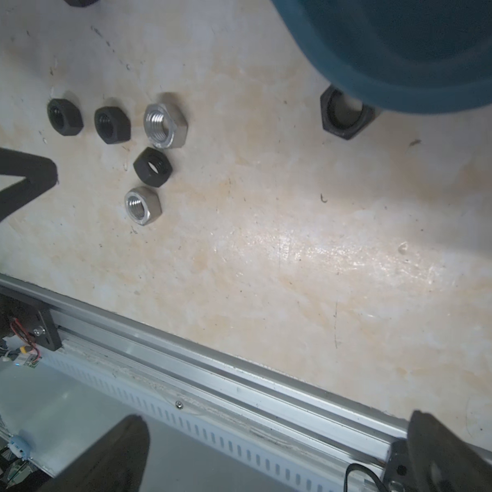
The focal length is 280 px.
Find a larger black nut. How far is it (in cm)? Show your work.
Pixel: (331, 128)
Opposite edges: (319, 103), (365, 127)
Apparent size = sqrt((365 - 319)**2 + (127 - 103)**2) = 52 px
True size ~ 2.4 cm
Depth = focal length * true size / apparent size = 280 * 2.4 / 52 = 12.9 cm
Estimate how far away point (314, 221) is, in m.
0.167
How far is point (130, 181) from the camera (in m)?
0.216
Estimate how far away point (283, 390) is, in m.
0.235
